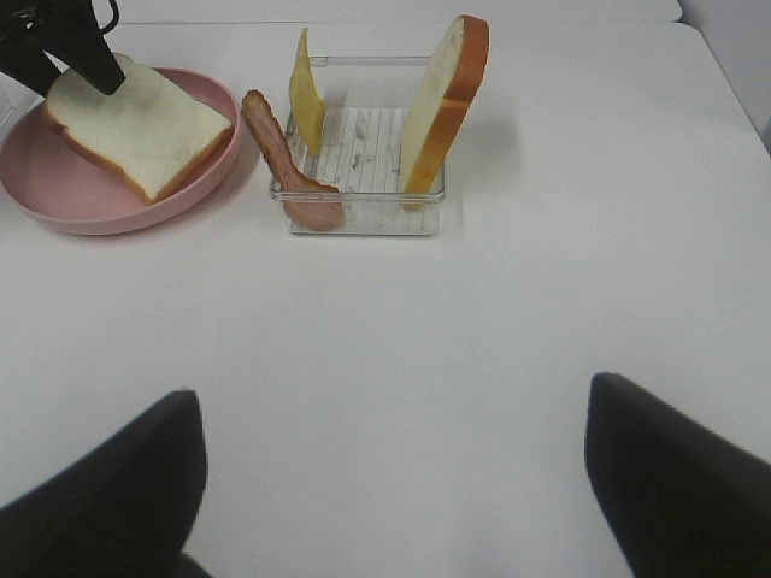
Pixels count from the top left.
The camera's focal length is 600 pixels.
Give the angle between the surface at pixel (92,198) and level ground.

Approximately 1 degree

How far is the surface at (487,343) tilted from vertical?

Approximately 90 degrees

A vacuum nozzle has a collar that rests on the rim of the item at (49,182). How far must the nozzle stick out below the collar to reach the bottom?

Approximately 2.4 cm

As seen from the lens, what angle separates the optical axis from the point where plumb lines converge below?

Approximately 38 degrees

